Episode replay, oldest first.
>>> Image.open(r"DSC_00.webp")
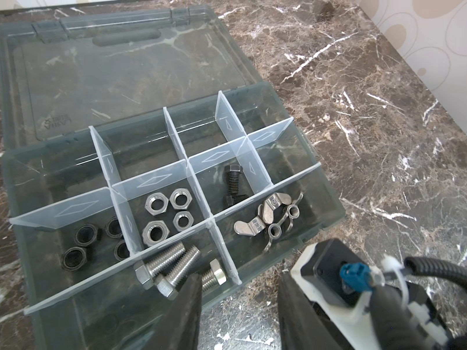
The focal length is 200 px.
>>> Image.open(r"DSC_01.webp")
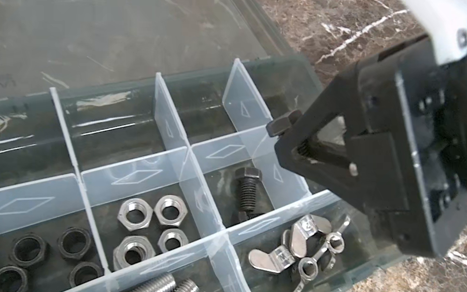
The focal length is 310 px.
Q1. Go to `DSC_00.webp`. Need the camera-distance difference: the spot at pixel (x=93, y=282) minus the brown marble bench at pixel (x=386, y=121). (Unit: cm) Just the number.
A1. -18.6

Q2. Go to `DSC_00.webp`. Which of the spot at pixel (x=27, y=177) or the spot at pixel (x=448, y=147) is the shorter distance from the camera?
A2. spot at pixel (x=27, y=177)

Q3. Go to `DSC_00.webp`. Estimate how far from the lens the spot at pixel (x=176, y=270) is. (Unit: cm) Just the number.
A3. 20.2

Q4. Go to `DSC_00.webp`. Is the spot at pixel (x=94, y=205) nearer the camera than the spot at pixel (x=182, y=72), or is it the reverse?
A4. spot at pixel (x=94, y=205)

